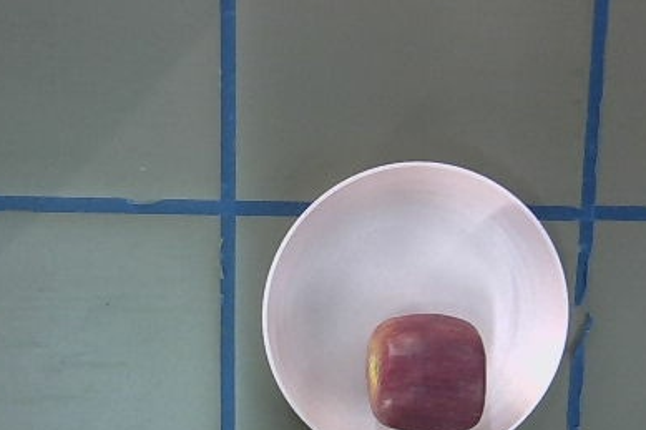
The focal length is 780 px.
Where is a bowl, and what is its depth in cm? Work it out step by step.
Pixel: (406, 239)
Opposite edges: (263, 315), (568, 315)
Apparent size = 568 - 263 = 305 px
Physical size ≈ 19.5 cm
Distance = focal length × physical size / apparent size = 780 × 19.5 / 305 = 49.9 cm
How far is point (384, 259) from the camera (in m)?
0.506
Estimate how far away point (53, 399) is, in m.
0.510
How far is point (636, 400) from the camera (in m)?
0.537
